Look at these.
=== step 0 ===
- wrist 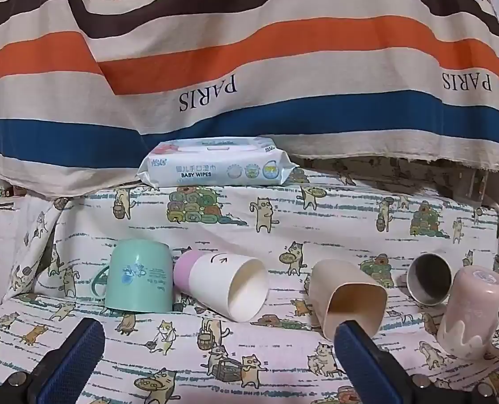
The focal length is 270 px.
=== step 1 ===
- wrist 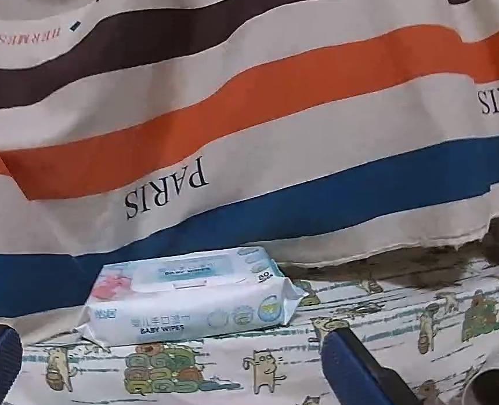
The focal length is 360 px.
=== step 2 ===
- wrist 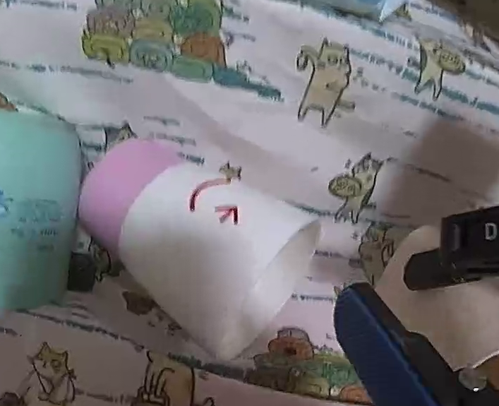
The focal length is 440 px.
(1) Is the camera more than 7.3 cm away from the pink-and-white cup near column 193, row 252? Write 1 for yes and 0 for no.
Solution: 1
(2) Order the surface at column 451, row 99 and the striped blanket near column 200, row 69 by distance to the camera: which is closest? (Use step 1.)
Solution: Closer: the surface at column 451, row 99
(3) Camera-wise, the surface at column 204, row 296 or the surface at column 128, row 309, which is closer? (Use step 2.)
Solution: The surface at column 204, row 296 is closest.
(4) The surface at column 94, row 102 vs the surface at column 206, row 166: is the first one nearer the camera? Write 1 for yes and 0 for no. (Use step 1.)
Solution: 1
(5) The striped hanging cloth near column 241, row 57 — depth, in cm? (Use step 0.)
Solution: Roughly 42.0 cm from the viewpoint.
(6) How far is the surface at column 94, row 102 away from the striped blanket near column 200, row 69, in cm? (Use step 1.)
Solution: Approximately 14.3 cm.
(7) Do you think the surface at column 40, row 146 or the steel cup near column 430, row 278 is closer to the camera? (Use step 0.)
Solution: the surface at column 40, row 146
